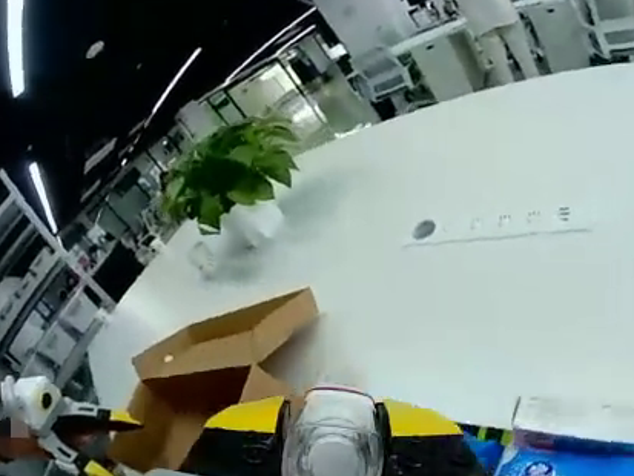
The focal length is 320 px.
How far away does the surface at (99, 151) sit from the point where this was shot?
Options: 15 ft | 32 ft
15 ft
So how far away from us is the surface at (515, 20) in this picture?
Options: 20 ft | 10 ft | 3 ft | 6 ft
6 ft
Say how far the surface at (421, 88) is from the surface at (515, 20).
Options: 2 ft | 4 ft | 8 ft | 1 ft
4 ft
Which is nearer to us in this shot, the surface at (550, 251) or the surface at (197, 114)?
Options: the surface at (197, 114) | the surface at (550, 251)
the surface at (550, 251)
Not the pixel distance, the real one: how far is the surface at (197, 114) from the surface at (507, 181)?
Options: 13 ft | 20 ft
20 ft
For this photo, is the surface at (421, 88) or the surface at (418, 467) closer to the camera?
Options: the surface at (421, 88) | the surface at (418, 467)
the surface at (418, 467)
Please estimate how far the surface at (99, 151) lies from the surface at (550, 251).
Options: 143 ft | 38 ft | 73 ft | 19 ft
19 ft
